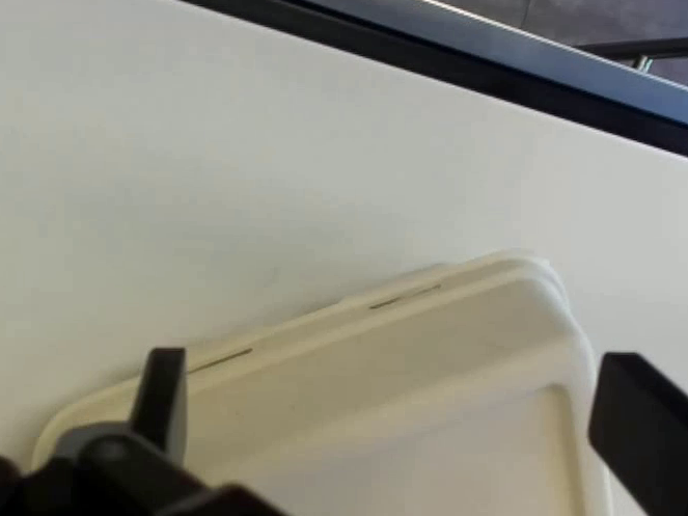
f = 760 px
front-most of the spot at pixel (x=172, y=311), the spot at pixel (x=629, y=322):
The spot at pixel (x=172, y=311).
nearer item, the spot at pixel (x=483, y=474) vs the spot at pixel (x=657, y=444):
The spot at pixel (x=657, y=444).
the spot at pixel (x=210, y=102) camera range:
30.5 centimetres.
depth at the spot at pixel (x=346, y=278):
34.6 centimetres.
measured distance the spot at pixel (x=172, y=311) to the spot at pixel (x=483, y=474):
14.2 centimetres.
